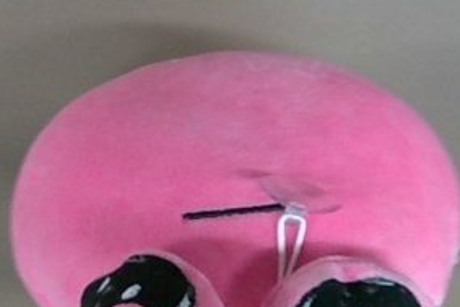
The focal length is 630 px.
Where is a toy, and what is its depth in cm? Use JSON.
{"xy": [239, 215], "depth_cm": 21.2}
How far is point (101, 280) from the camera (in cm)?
18.1
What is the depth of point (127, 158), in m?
0.234
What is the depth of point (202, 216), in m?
0.213
